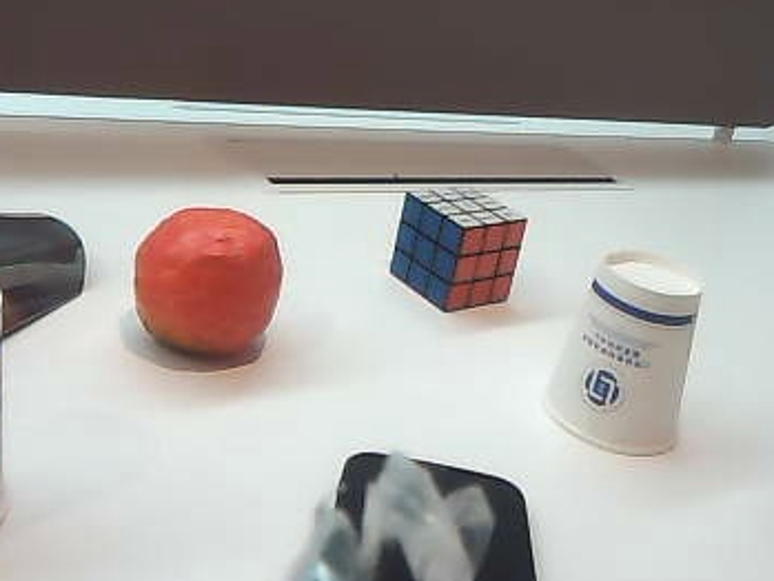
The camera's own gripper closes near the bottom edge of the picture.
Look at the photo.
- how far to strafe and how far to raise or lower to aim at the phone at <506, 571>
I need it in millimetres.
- Right by 26 millimeters, down by 251 millimeters
